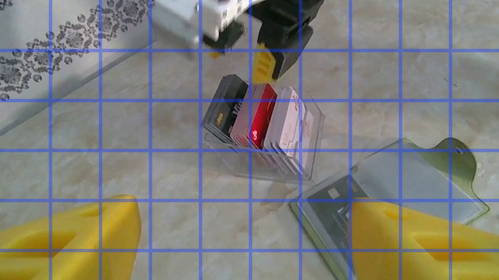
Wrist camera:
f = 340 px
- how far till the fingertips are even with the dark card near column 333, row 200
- 190 millimetres in the pointing direction.
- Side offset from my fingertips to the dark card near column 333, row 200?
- 91 millimetres to the right, more or less.
